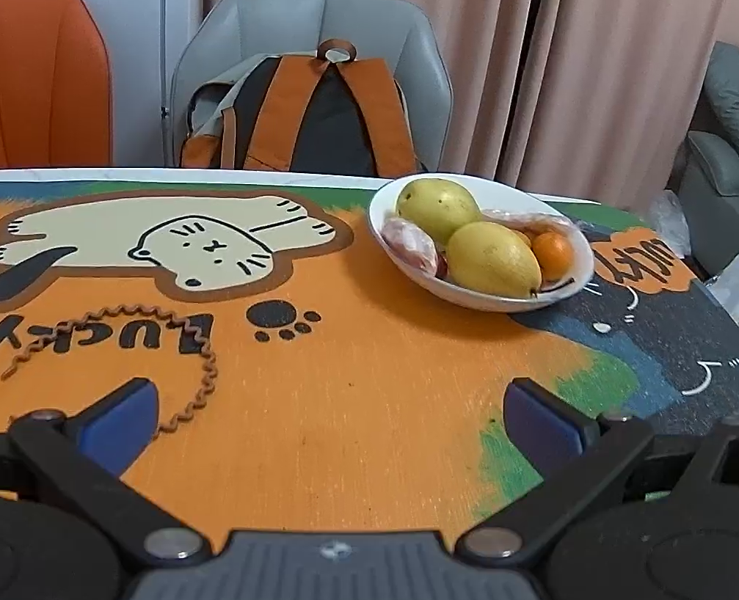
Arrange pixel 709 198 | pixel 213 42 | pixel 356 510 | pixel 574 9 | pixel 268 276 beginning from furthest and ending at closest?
pixel 709 198 → pixel 574 9 → pixel 213 42 → pixel 268 276 → pixel 356 510

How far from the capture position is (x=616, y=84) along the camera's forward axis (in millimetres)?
1659

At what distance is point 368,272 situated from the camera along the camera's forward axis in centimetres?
45.8

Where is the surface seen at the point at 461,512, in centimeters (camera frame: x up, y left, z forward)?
(-12.1, -5.3, 29.1)

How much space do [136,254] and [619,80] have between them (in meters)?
1.78

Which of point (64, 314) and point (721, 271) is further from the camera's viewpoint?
point (721, 271)

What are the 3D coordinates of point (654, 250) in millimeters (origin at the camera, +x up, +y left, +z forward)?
(51, -332, 573)

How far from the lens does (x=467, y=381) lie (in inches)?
14.73

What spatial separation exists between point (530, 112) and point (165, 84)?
116.5 centimetres

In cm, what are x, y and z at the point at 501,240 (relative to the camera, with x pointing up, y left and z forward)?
(4.4, -10.0, 40.3)

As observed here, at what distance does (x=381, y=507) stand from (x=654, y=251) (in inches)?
18.04

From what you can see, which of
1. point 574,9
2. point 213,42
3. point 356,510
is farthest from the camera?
point 574,9

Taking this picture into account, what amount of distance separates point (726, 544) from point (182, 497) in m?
0.27

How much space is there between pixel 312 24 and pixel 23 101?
579 millimetres

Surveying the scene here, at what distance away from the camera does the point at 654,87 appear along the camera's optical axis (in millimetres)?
1701

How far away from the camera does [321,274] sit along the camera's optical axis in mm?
446

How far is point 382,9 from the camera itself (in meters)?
0.85

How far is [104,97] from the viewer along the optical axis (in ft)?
2.90

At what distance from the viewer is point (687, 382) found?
400 millimetres

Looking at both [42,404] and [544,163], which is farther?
[544,163]

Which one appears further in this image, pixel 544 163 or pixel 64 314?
pixel 544 163

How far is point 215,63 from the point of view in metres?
0.82

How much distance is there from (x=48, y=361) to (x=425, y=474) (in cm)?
25.5
